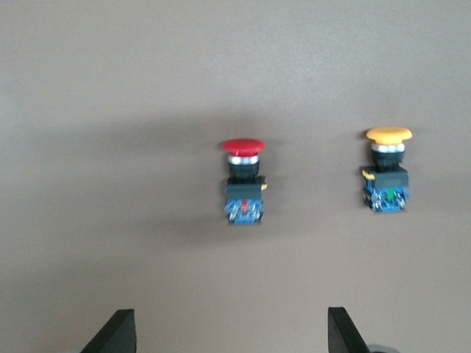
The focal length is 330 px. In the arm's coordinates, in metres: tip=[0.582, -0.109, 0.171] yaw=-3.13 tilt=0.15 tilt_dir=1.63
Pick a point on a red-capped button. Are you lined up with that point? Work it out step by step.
Red-capped button: at (243, 146)
Going straight down, the gripper lands at: (238, 216)
Error right in the image ≈ 0.005 m
Error up in the image ≈ 0.065 m
Image right, in the arm's axes = (cos(yaw), sin(yaw)) = (cos(-3.13), sin(-3.13)) = (-1.000, -0.012)
Image up, in the arm's axes = (-sin(yaw), cos(yaw)) = (0.012, -1.000)
Move = error right × image right + error up × image up = 0.005 × (-1.000, -0.012) + 0.065 × (0.012, -1.000) = (-0.004, -0.065) m
New position = tip + move = (0.582, -0.109) + (-0.004, -0.065) = (0.578, -0.174) m
Length of the move = √((-0.004)² + (-0.065)²) = 0.065 m
Lined up (within 0.02 m)? 0.065 ≥ 0.02, so no
